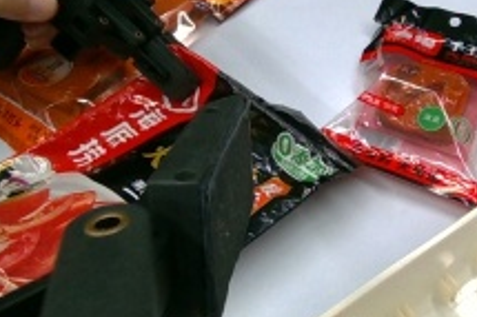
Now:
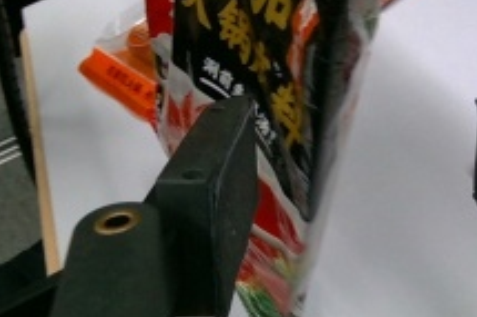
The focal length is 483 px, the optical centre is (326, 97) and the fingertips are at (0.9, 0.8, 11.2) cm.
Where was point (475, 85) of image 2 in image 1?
[310, 77]
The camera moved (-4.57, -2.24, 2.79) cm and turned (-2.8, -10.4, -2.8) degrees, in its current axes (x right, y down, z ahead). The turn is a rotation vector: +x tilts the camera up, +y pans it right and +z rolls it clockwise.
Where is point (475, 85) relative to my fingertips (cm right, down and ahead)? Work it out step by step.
In image 1: (310, 77)
Lens distortion: small
With the camera's turn undone = (310, 77) rotated by (2.8, 10.4, 2.8) degrees = (400, 54)
Shift in x = 400 − 475 = -75 px
Pixels from centre = 400 − 326 = 74 px
Depth = (focal length × move right − pixels from centre × move ahead) / shift = (483 × (-4.57) − 74 × 2.79) / (-75) = (-2207.31 − 206.46) / (-75) = -2413.77 / (-75) = 32.2 cm
Right of the camera = (x − centre x) × depth / focal length = (475 − 326) × 32.2 / 483 = 9.9 cm
Down from the camera = (y − centre y) × depth / focal length = (85 − 97) × 32.2 / 483 = -0.8 cm
Offset = (right, down, depth) − fingertips = (9.9, -0.8, 32.2) − (0.9, 0.8, 11.2) = (9.0, -1.6, 21.0) cm
Between the fingers? no
